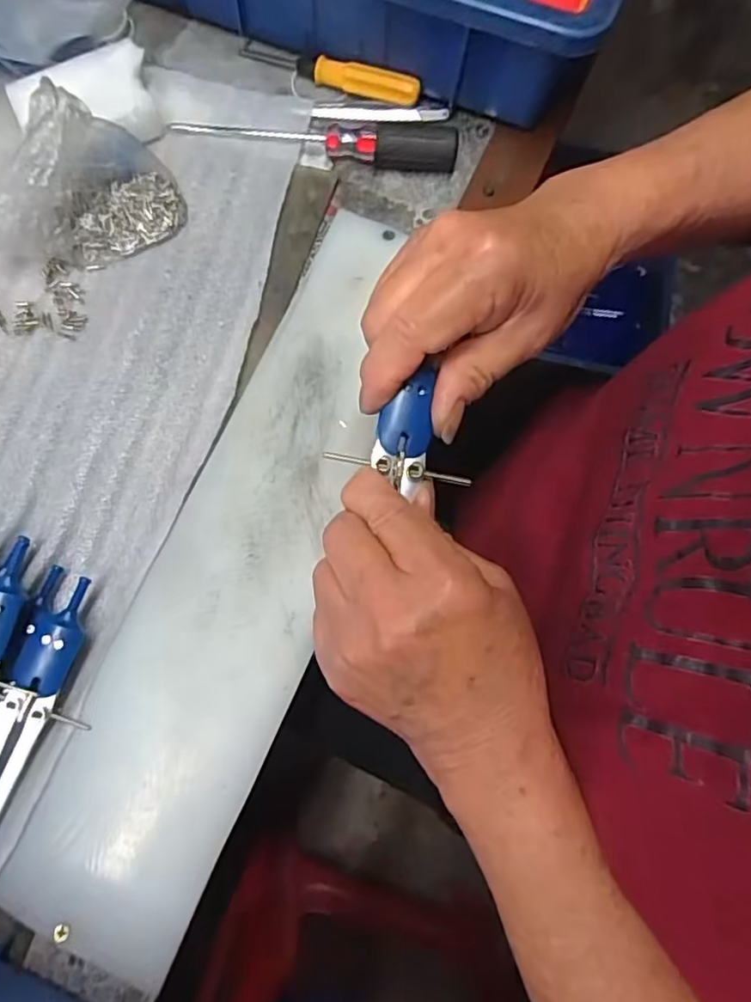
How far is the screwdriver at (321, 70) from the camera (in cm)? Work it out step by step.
Edges: (240, 51), (423, 96)
True size across the line of sight ≈ 12.1 cm
Size in the image = √((423 - 240)² + (96 - 51)²) = 188 px
Focal length ≈ 590 px
Distance = focal length × true size / size in the image = 590 × 12.1 / 188 = 38.0 cm
